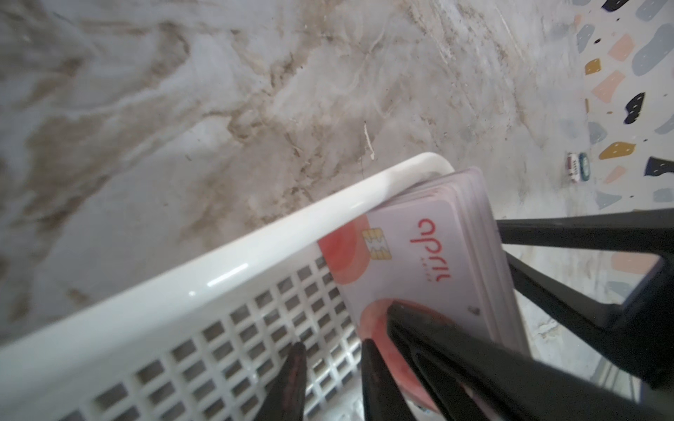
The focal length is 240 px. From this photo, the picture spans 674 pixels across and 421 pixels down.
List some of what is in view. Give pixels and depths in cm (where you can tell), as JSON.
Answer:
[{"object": "marbled table", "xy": [183, 109], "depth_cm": 8.3}, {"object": "white slotted basket", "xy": [204, 277]}]

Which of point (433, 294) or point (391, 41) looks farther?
point (391, 41)

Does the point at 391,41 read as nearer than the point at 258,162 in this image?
No

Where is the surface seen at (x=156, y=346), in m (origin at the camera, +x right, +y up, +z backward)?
(-0.056, -0.037, -0.074)

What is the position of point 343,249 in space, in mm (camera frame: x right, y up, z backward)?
(4, -11, -97)

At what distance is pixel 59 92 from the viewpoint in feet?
0.22

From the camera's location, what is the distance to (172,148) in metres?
0.08

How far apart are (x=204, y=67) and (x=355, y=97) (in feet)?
0.23

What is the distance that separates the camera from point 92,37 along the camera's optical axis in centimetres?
7.2

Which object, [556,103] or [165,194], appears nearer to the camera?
[165,194]

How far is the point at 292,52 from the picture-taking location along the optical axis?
0.11 metres

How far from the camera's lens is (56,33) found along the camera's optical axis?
0.07 metres

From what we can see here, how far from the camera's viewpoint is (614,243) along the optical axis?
8.4cm

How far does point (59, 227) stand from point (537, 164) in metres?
0.36

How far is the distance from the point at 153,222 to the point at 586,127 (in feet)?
1.86

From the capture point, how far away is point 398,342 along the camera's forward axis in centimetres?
8.6

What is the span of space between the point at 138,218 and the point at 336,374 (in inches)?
3.87

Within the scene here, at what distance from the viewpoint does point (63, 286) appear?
64mm
